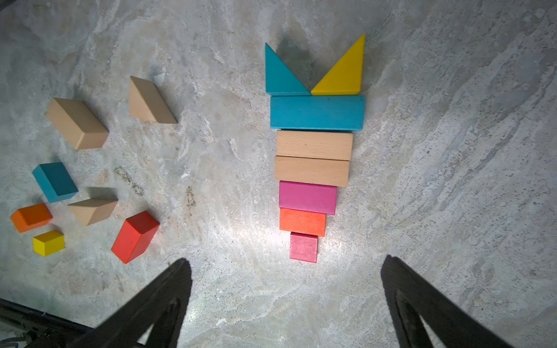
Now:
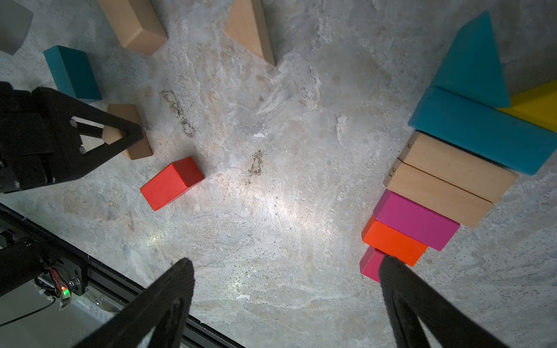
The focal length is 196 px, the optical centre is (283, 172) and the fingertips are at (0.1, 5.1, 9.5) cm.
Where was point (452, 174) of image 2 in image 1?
[311, 150]
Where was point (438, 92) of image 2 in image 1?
[274, 99]
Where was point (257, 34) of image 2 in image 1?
[148, 109]
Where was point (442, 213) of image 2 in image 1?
[320, 183]
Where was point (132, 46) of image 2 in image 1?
[83, 146]
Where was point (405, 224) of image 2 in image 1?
[300, 202]
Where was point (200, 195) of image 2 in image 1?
[161, 240]
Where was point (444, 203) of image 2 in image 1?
[317, 174]
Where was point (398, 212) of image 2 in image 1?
[293, 195]
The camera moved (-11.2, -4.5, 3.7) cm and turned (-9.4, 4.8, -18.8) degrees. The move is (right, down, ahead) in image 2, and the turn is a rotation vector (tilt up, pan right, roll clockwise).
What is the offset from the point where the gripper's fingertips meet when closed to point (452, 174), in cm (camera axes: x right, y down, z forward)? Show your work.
Same point in image 1: (311, 150)
Lens distortion: small
Without the rotation = (311, 150) rotated by (9.4, -4.8, 18.8) degrees = (306, 125)
Disparity in x = 306 - 452 = -146 px
Pixels from centre = 306 - 283 = 23 px
Depth = (focal length * move right - pixels from centre * move ahead) / disparity = (196 * (-11.2) - 23 * 3.7) / (-146) = (-2195.2 - 85.1) / (-146) = -2280.3 / (-146) = 15.6 cm
Right of the camera = (x - centre x) * depth / focal length = (452 - 283) * 15.6 / 196 = 13.5 cm
Down from the camera = (y - centre y) * depth / focal length = (174 - 172) * 15.6 / 196 = 0.2 cm
From the fingertips = (right, down, depth) - fingertips = (13.5, 0.2, 15.6) - (0.1, 5.1, 9.5) = (13.4, -4.9, 6.1) cm
Would closing now pinch that exact spot? no
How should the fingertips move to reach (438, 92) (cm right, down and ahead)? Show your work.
Same point in image 1: (274, 99)
Lens distortion: small
Without the rotation = (274, 99) rotated by (9.4, -4.8, 18.8) degrees = (288, 58)
Disparity in x = 288 - 438 = -150 px
Pixels from centre = 288 - 283 = 5 px
Depth = (focal length * move right - pixels from centre * move ahead) / disparity = (196 * (-11.2) - 5 * 3.7) / (-150) = (-2195.2 - 18.5) / (-150) = -2213.7 / (-150) = 14.8 cm
Right of the camera: about 11.7 cm
Down from the camera: about -5.6 cm
From the fingertips = (right, down, depth) - fingertips = (11.7, -5.6, 14.8) - (0.1, 5.1, 9.5) = (11.6, -10.7, 5.3) cm
Would closing now pinch that exact spot? no
